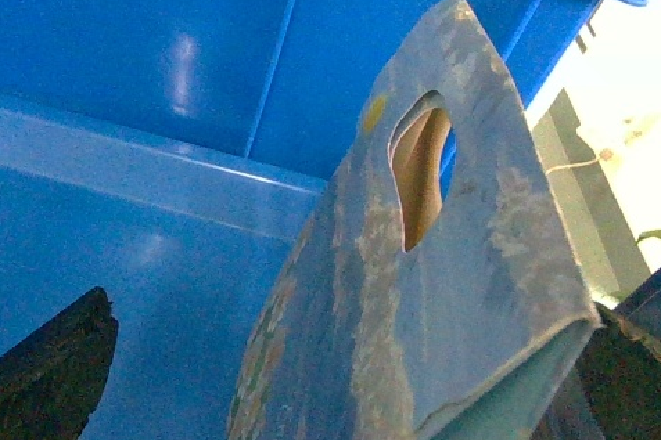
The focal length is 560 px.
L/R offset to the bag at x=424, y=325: right 0.011 m
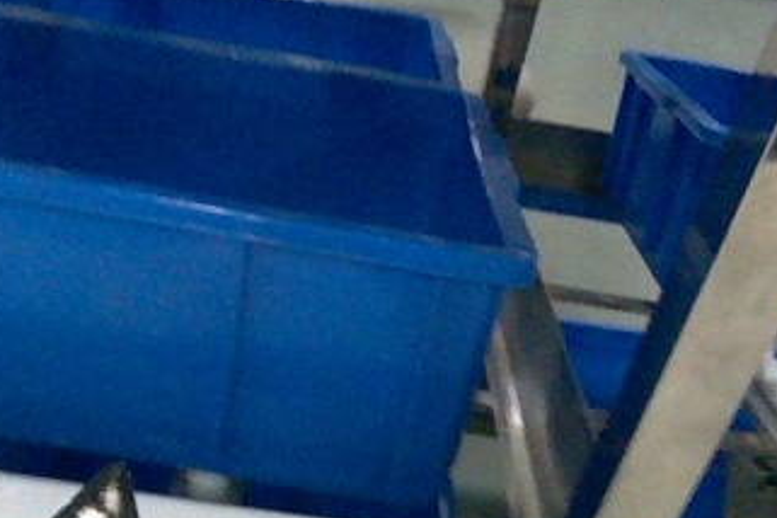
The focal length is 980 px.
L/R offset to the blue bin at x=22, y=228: left 0.173 m
